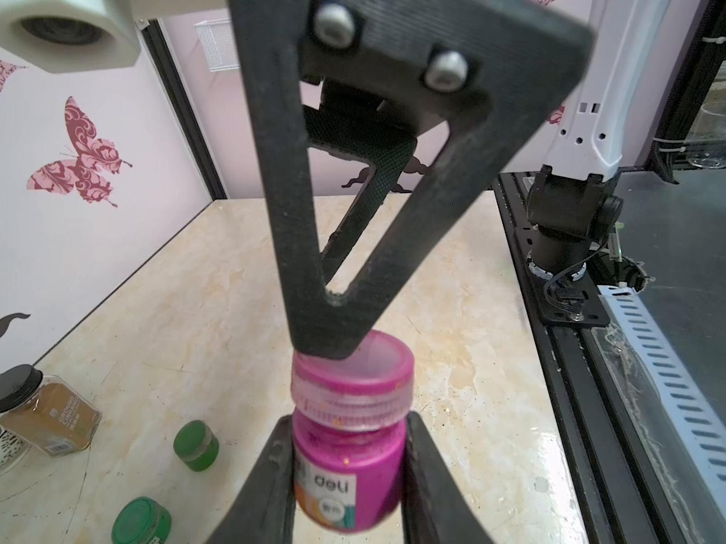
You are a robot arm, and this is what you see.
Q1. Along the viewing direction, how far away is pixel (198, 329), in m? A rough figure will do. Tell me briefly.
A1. It's about 0.46 m away.

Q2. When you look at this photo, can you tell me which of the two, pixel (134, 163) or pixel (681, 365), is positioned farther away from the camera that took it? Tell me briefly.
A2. Pixel (134, 163) is the more distant one.

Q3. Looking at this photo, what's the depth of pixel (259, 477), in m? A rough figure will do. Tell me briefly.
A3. Around 0.07 m.

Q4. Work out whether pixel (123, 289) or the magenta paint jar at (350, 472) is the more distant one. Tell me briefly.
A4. It's pixel (123, 289).

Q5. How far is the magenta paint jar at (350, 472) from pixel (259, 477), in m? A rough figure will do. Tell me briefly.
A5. The distance is about 0.02 m.

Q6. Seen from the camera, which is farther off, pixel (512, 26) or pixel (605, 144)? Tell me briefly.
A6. Pixel (605, 144), it's more distant.

